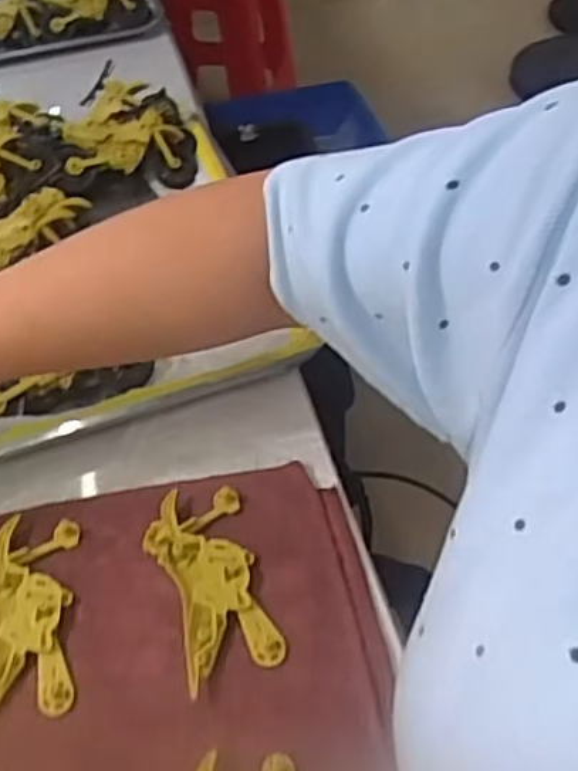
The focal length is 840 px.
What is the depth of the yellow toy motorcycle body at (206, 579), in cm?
42.2
